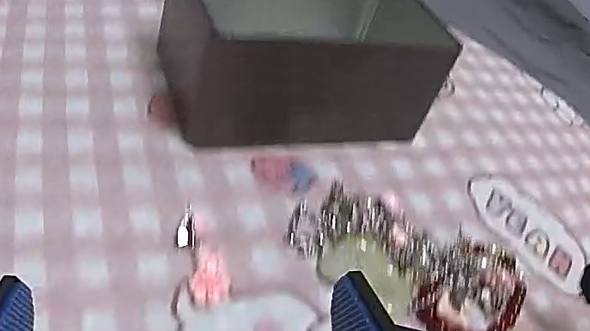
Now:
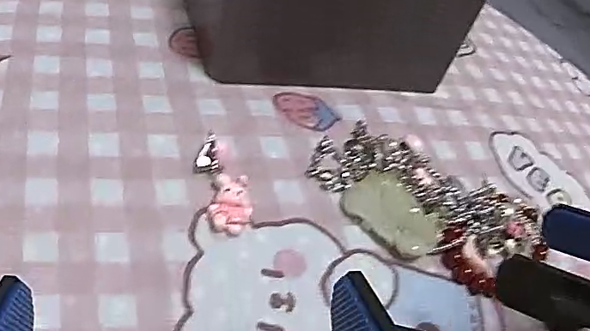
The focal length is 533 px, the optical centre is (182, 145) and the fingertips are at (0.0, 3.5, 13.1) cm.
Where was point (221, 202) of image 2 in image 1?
[201, 275]
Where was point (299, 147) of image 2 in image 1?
[276, 212]
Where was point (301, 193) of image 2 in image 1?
[279, 261]
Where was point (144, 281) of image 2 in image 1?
out of view
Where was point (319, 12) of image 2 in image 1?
[292, 81]
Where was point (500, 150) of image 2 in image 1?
[477, 196]
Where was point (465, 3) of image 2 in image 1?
[440, 55]
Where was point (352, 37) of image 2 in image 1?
[328, 92]
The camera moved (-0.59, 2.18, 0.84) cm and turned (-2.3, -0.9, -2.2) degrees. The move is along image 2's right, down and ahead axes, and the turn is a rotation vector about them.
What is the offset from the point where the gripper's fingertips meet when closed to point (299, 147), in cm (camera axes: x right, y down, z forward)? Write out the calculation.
Match in image 1: (276, 212)
Lens distortion: small
Corrected for the turn = (276, 212) rotated by (2.3, 0.9, 2.2) degrees = (282, 194)
Shift in y = 194 - 147 = 47 px
Pixels from centre = 194 - 145 = 49 px
Depth = (focal length * move down - pixels from centre * move ahead) / shift = (533 * 2.18 - 49 * 0.84) / 47 = (1161.94 - 41.16) / 47 = 1120.78 / 47 = 23.8 cm
Right of the camera = (x - centre x) * depth / focal length = (299 - 182) * 23.8 / 533 = 5.2 cm
Down from the camera = (y - centre y) * depth / focal length = (147 - 145) * 23.8 / 533 = 0.1 cm
From the fingertips = (right, down, depth) - fingertips = (5.2, 0.1, 23.8) - (0.0, 3.5, 13.1) = (5.2, -3.4, 10.7) cm
Is that point where the fingertips would close? no
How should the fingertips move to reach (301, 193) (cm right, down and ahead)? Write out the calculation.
Match in image 1: (279, 261)
Lens distortion: small
Corrected for the turn = (279, 261) rotated by (2.3, 0.9, 2.2) degrees = (283, 243)
Shift in y = 243 - 193 = 50 px
Pixels from centre = 243 - 145 = 98 px
Depth = (focal length * move down - pixels from centre * move ahead) / shift = (533 * 2.18 - 98 * 0.84) / 50 = (1161.94 - 82.32) / 50 = 1079.62 / 50 = 21.6 cm
Right of the camera = (x - centre x) * depth / focal length = (301 - 182) * 21.6 / 533 = 4.8 cm
Down from the camera = (y - centre y) * depth / focal length = (193 - 145) * 21.6 / 533 = 1.9 cm
From the fingertips = (right, down, depth) - fingertips = (4.8, 1.9, 21.6) - (0.0, 3.5, 13.1) = (4.8, -1.6, 8.5) cm
Is that point where the fingertips would close? no
